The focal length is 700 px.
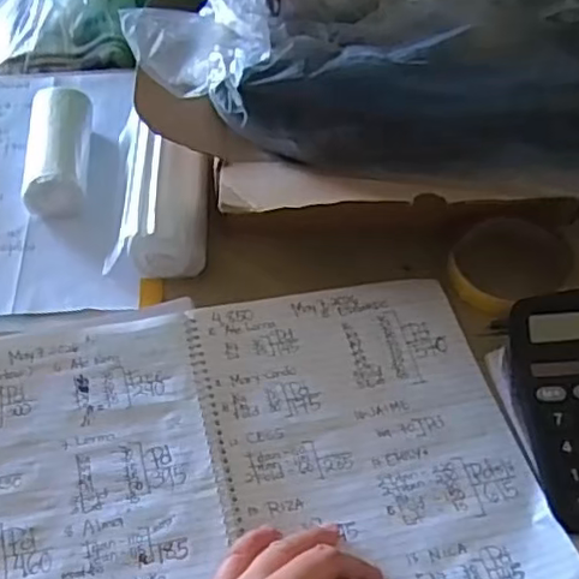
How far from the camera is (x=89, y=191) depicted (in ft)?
1.815

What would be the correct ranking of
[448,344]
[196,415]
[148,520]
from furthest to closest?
[448,344] > [196,415] > [148,520]

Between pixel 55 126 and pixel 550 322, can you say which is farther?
pixel 55 126

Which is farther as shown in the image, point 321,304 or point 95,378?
point 321,304

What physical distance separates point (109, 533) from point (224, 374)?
127 millimetres

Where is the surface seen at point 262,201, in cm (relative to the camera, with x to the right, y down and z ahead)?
(-1.8, -5.5, 45.2)

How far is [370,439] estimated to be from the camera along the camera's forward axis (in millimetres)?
446

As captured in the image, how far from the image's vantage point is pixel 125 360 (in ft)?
1.482

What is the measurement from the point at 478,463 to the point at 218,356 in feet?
0.580

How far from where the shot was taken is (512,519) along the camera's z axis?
0.417m

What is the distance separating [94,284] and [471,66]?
29.0 cm

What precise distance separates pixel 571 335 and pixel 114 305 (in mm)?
305

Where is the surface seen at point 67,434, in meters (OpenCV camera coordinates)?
(-0.138, 0.090, 0.418)

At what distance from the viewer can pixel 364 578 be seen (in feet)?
1.187

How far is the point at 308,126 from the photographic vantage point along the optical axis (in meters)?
0.470

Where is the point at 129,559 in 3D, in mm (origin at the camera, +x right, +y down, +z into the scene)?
(-90, 153, 378)

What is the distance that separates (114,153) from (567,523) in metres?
0.444

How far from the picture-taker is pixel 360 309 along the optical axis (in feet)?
1.635

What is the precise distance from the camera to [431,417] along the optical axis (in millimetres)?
458

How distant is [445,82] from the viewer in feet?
1.465

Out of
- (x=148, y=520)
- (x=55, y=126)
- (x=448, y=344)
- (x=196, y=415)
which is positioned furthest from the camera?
(x=55, y=126)

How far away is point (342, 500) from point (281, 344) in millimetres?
113
